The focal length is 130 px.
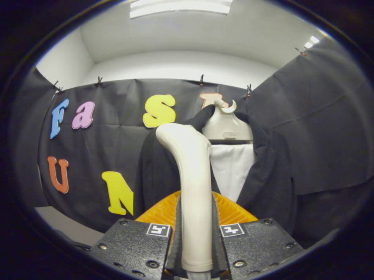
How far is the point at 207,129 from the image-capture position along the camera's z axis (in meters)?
0.298

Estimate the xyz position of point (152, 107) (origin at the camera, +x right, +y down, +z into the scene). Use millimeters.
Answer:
(-204, -215, 708)

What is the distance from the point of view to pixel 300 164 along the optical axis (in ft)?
1.177

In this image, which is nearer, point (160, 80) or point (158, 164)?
point (158, 164)

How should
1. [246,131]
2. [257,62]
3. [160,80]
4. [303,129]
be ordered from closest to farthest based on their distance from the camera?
1. [246,131]
2. [303,129]
3. [160,80]
4. [257,62]

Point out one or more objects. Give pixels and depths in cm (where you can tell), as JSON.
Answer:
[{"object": "dark jacket", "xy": [269, 175], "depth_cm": 22.0}, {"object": "white shirt", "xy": [232, 171], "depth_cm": 24.3}, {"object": "cream hanger stand", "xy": [226, 126]}, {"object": "light panel", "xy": [179, 5]}, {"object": "garment steamer", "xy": [191, 175]}]

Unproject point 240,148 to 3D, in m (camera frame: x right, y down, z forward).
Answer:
(0.118, 0.022, 0.263)

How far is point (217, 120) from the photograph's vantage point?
0.311 metres

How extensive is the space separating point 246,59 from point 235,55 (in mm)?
150

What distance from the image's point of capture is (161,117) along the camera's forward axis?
2.309 feet

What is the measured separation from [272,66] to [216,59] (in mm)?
825

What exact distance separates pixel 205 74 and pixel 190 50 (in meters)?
0.565

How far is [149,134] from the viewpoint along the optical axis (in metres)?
0.296

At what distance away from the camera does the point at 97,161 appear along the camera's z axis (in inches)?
22.61

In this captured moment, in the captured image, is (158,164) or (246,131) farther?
(246,131)

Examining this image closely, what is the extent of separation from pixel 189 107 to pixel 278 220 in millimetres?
755

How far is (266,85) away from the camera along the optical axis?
0.614 m

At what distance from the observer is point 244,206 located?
198mm
